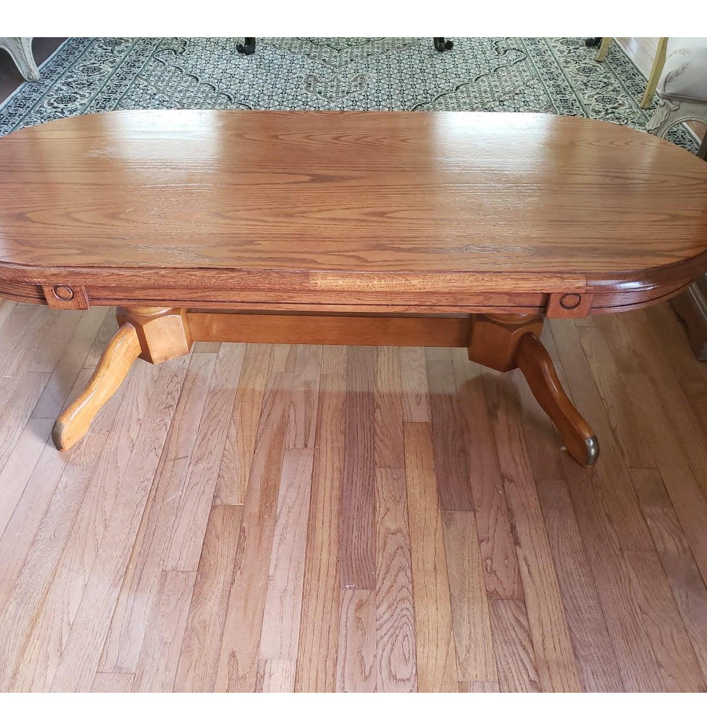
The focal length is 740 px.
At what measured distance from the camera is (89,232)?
4.64 feet

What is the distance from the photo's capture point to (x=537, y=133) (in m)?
1.75

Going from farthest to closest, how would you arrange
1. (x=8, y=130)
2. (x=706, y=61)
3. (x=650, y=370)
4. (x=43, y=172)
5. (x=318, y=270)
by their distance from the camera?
1. (x=8, y=130)
2. (x=706, y=61)
3. (x=650, y=370)
4. (x=43, y=172)
5. (x=318, y=270)

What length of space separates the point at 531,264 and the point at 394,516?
24.0 inches

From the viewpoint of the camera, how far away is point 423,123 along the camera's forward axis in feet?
5.86

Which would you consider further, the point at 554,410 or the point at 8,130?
the point at 8,130

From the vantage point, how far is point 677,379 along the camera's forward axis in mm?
1937

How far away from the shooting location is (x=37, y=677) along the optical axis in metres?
1.30

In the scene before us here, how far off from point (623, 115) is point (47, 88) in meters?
2.61

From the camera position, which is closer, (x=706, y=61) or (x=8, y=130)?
(x=706, y=61)

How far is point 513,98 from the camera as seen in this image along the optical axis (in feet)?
10.9

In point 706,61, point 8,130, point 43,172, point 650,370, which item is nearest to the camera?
point 43,172

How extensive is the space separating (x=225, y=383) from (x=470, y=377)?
2.08 feet

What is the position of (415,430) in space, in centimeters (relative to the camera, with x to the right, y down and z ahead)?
(15, 18, 177)

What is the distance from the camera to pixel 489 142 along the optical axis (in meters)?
1.71

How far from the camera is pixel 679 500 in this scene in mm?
1620

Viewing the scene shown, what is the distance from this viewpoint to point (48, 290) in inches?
54.1

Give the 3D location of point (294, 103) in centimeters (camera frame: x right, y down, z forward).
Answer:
(-26, -111, 330)

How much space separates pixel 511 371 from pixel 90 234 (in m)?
1.07

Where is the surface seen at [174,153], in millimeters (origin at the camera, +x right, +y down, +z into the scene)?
(-400, -447, 1662)

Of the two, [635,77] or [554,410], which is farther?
[635,77]

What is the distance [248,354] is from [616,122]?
80.8 inches

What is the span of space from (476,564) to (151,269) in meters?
0.86
